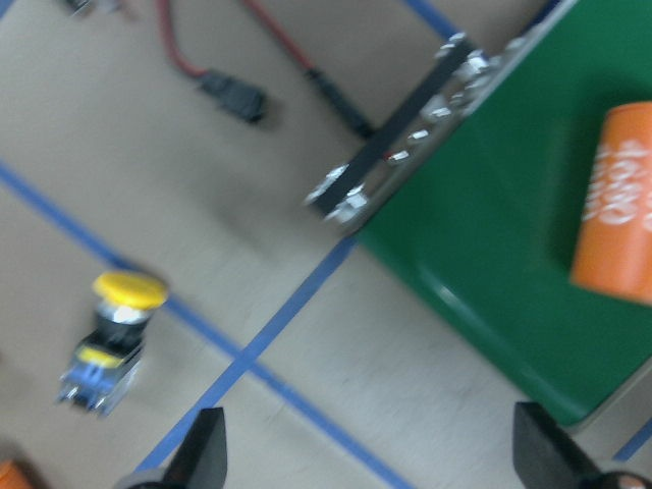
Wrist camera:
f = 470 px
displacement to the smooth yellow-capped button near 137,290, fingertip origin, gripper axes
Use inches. 5 in to the left, 1 in up, 5 in forward.
